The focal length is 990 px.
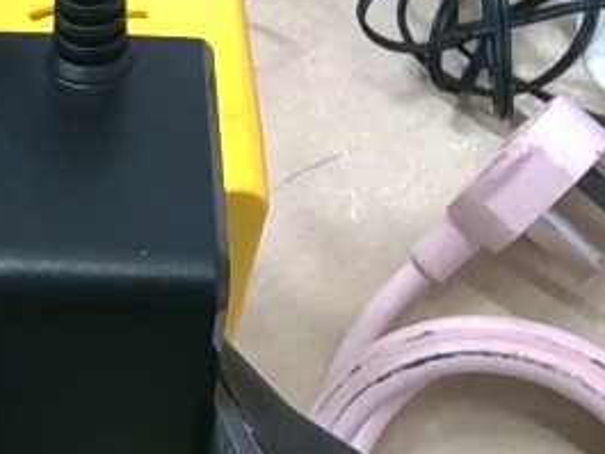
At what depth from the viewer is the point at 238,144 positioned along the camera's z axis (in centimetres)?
16.1

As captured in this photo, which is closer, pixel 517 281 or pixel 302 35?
pixel 517 281

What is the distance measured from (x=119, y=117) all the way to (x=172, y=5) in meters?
0.070

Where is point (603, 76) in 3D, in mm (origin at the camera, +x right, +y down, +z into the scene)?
(64, -33, 233)

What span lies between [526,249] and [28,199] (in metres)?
0.173

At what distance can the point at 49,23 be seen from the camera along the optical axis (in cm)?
17.2

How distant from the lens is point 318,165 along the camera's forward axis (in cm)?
28.0

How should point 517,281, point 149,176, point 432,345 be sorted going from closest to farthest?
point 149,176 → point 432,345 → point 517,281

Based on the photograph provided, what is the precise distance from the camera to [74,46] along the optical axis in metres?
0.112

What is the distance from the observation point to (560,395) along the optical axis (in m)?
0.238

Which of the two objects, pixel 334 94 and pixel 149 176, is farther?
pixel 334 94

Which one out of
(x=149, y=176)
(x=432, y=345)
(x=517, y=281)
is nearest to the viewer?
(x=149, y=176)

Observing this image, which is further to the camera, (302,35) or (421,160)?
(302,35)

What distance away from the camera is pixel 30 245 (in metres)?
0.096

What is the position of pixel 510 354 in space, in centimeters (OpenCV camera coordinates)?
(4.2, 2.7, 22.5)

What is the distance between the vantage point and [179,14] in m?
0.175

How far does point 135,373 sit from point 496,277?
0.530 ft

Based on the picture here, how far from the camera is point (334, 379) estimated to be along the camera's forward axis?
0.786 ft

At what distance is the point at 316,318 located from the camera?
0.870 ft

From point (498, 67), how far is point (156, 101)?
0.525 feet

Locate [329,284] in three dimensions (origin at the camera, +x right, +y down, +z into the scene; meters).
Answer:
(0.006, 0.015, 0.267)

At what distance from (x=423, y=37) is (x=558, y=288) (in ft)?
0.262
